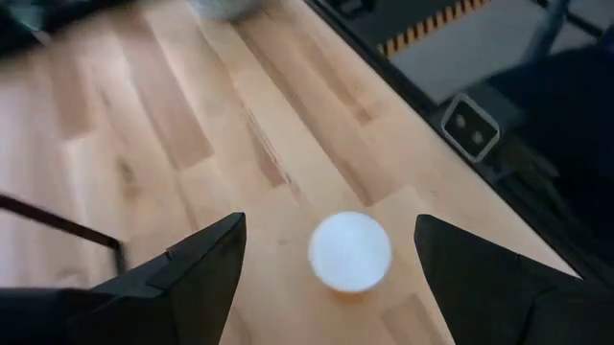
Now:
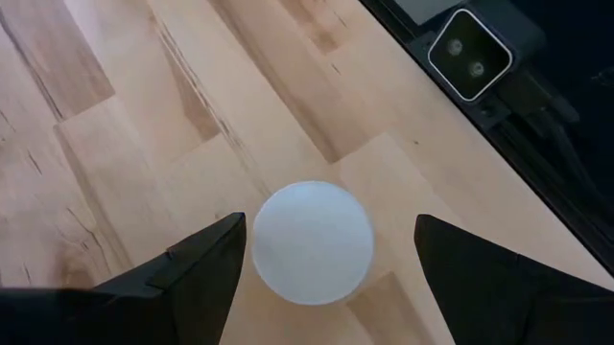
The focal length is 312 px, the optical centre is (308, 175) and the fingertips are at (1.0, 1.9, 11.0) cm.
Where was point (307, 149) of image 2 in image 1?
[349, 197]
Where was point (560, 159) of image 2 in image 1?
[557, 207]
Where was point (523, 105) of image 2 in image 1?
[517, 164]
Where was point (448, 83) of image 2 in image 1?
[460, 148]
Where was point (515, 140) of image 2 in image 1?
[518, 192]
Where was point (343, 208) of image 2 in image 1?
[371, 231]
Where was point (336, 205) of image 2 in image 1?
[366, 227]
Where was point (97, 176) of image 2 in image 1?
[199, 211]
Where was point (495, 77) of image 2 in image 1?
[489, 142]
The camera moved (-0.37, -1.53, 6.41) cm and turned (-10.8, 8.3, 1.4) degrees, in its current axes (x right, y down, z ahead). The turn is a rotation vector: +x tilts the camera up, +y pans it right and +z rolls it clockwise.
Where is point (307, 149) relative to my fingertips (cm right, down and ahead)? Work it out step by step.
In image 1: (349, 197)
Lens distortion: small, but there's too little parallax to triangulate reliably
Depth by eye ≈ 19.1 cm
Right of the camera = (x - centre x) × depth / focal length = (307 - 308) × 19.1 / 312 = -0.1 cm
Down from the camera = (y - centre y) × depth / focal length = (149 - 175) × 19.1 / 312 = -1.6 cm
Offset = (right, down, depth) - fingertips = (-0.1, -1.6, 19.1) - (1.0, 1.9, 11.0) = (-1.1, -3.5, 8.1) cm
Between the fingers? no
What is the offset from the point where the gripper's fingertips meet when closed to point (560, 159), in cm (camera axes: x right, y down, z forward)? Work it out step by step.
In image 1: (557, 207)
Lens distortion: small
With the camera's turn undone = (557, 207) rotated by (10.8, -8.3, -1.4) degrees = (490, 143)
Parallax in x = 490 - 560 = -70 px
Pixels from centre = 490 - 308 = 182 px
Depth = (focal length × move right - pixels from centre × move ahead) / parallax = (312 × (-0.37) - 182 × 6.41) / (-70) = (-115.44 - 1166.62) / (-70) = -1282.06 / (-70) = 18.3 cm
Right of the camera ≈ 15.0 cm
Down from the camera ≈ -0.9 cm
Offset = (right, down, depth) - fingertips = (15.0, -0.9, 18.3) - (1.0, 1.9, 11.0) = (14.0, -2.8, 7.3) cm
Between the fingers? no
